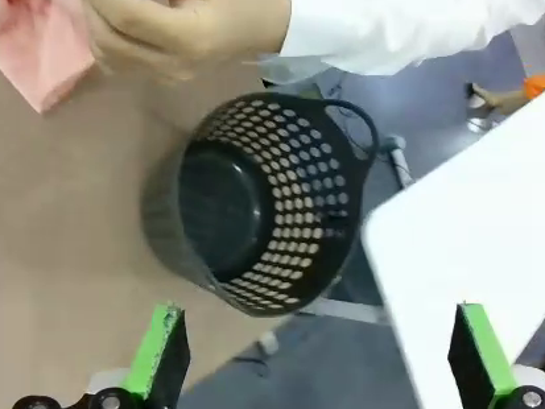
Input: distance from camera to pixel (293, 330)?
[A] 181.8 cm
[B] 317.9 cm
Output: A
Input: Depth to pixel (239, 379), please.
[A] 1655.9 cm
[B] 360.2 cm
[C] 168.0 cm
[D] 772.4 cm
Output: C
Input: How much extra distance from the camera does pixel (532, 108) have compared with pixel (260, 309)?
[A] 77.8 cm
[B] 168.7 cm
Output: A
